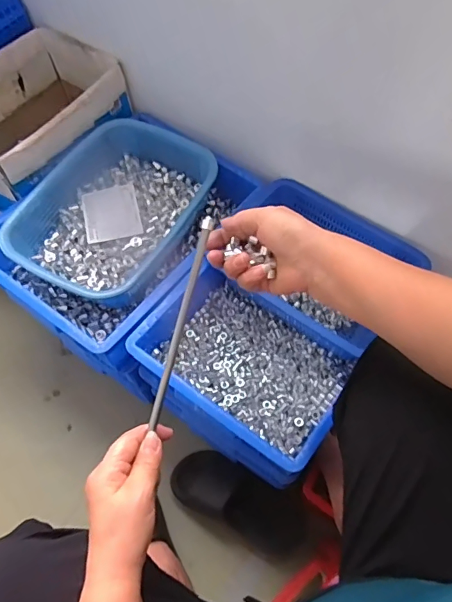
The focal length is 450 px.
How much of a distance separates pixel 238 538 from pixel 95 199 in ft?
2.145

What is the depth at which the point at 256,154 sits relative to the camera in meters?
0.822

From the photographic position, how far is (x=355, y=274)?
1.260ft

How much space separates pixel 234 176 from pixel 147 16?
29.3 cm

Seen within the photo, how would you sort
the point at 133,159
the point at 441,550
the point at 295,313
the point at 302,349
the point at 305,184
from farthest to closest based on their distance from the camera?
the point at 133,159
the point at 305,184
the point at 302,349
the point at 295,313
the point at 441,550

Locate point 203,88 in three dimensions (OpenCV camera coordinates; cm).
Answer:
(-3.6, -37.4, 80.1)

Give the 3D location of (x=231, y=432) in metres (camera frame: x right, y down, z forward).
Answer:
(0.009, 0.177, 0.595)

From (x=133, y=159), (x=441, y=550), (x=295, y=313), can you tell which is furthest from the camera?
(x=133, y=159)

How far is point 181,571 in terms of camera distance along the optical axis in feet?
2.259

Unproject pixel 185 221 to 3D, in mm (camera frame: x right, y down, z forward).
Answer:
(-68, -139, 794)

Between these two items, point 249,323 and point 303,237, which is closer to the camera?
point 303,237

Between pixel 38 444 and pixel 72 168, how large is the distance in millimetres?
527

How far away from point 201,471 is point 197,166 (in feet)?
1.805

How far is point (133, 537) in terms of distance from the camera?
37.0 centimetres

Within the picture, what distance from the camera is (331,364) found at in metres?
0.686

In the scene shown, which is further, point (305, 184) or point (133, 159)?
point (133, 159)

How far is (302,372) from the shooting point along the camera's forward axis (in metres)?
0.693

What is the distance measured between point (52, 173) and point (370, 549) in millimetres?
746

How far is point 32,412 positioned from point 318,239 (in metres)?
0.768

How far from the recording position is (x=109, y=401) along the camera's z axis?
0.936 m

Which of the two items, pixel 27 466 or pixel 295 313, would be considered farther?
pixel 27 466

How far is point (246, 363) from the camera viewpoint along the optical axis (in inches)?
28.89

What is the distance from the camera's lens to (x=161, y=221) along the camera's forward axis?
31.18 inches
